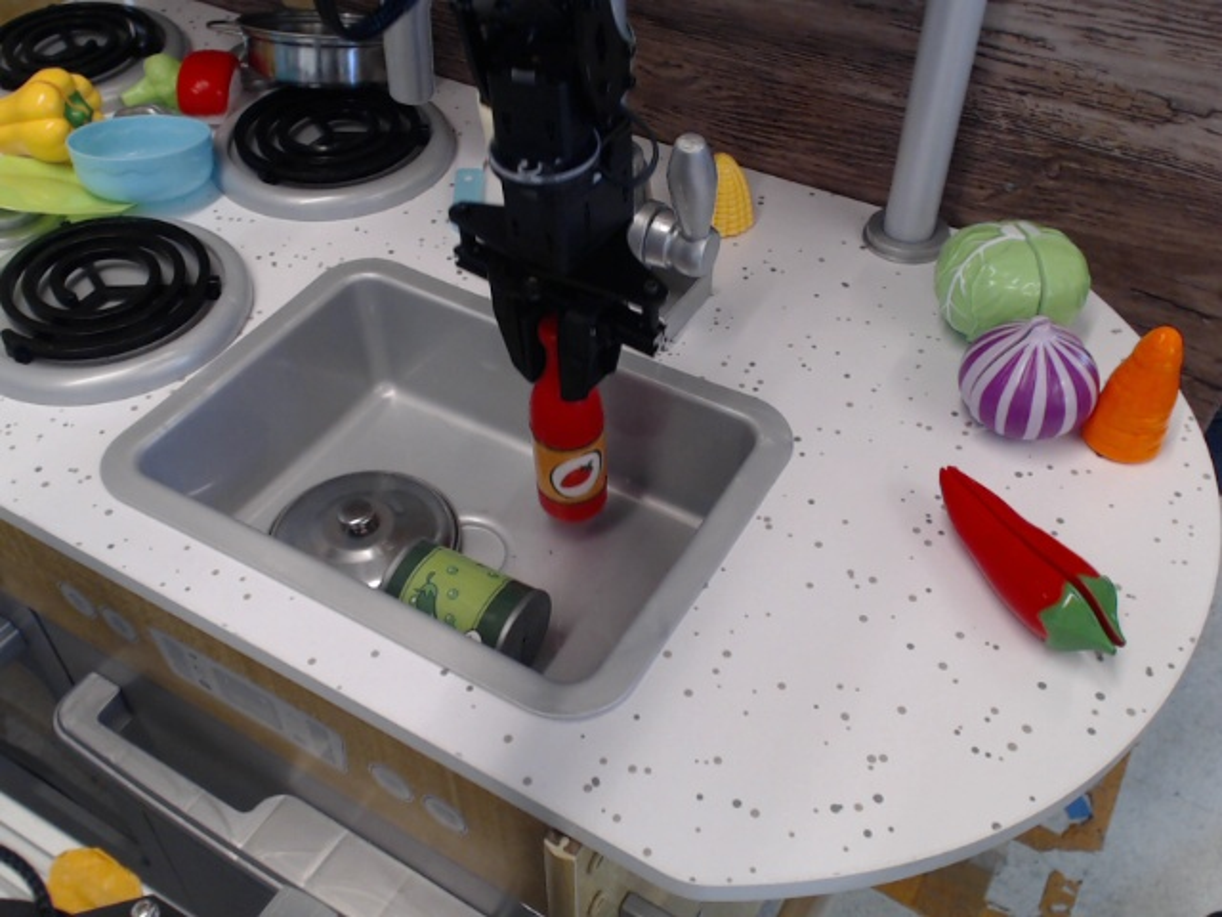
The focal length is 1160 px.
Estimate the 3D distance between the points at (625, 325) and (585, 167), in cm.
6.6
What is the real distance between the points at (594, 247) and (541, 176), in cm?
4.9
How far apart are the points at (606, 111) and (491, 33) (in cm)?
4.7
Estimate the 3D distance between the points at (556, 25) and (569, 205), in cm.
7.4
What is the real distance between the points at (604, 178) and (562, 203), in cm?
2.5
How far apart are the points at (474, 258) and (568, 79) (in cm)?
11.3
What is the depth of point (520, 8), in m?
0.33
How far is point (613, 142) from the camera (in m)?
0.42
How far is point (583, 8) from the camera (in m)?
0.35
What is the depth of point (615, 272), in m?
0.43
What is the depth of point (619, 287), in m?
0.43
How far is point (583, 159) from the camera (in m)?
0.41
